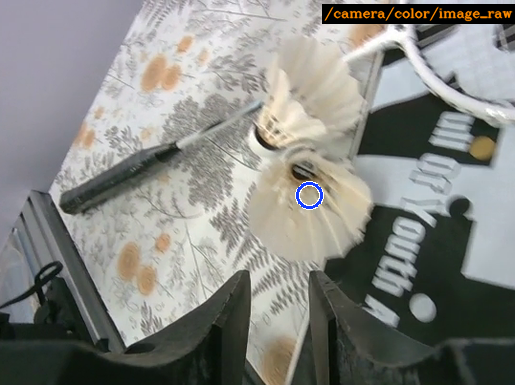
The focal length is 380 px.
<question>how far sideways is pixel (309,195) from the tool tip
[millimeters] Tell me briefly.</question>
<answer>Maybe 19 millimetres right.</answer>
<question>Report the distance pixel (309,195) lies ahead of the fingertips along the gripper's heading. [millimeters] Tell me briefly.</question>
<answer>Roughly 79 millimetres ahead of the tips.</answer>
